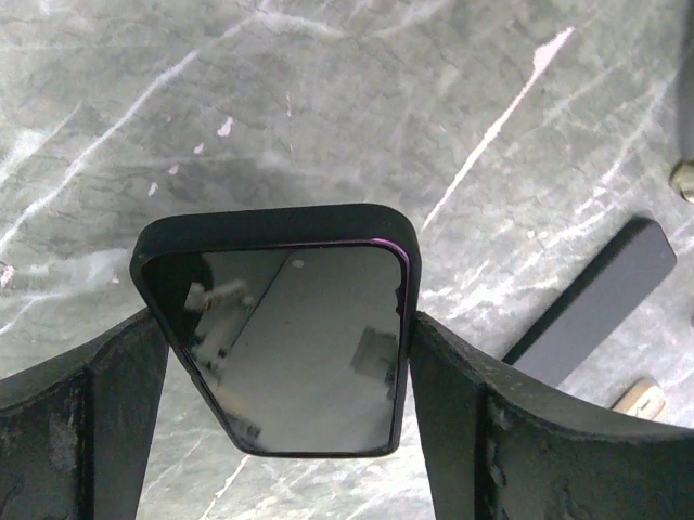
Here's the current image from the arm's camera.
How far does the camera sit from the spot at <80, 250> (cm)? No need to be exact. Around 14 cm.
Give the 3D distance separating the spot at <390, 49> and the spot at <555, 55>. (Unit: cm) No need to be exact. Around 8 cm.
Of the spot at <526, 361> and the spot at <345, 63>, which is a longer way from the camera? The spot at <526, 361>.
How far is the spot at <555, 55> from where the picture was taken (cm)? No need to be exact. Around 20 cm.
